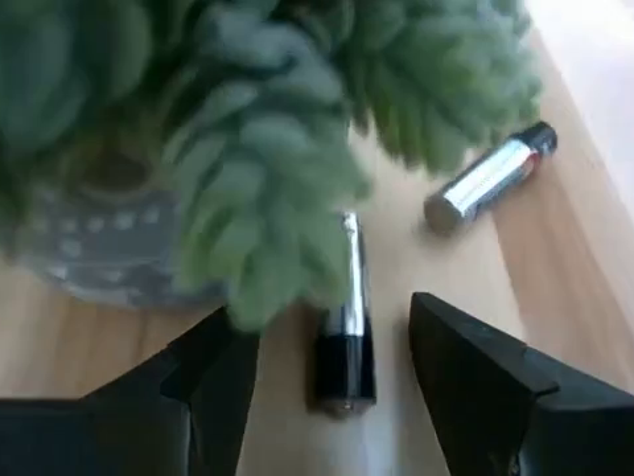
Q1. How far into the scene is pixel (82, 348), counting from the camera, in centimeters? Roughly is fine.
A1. 10 centimeters

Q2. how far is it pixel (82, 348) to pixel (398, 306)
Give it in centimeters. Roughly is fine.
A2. 8 centimeters

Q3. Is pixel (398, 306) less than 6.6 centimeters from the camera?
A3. no

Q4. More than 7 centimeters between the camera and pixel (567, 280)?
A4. yes

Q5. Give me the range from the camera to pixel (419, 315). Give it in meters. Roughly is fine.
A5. 0.10 meters

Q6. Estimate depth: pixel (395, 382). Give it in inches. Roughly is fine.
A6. 4 inches

